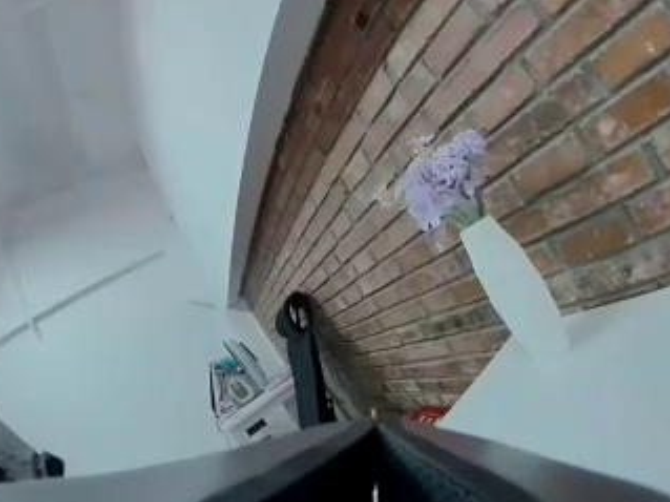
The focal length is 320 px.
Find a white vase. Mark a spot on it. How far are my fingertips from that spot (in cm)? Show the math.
Where the fingertips would meet: pixel (355, 415), depth ≈ 10.7 cm
White vase: pixel (519, 295), depth ≈ 38.9 cm
Ahead = object depth - fingertip depth = 38.9 - 10.7 = 28.2 cm
Right of the fingertips ≈ 19.5 cm
Down from the fingertips ≈ -1.5 cm
Straight-line distance = √(ahead² + right² + down²) = √(28.2² + 19.5² + (-1.5)²) = 34.3 cm
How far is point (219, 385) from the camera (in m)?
1.743
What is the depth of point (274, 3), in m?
0.440
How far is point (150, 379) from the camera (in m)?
2.051
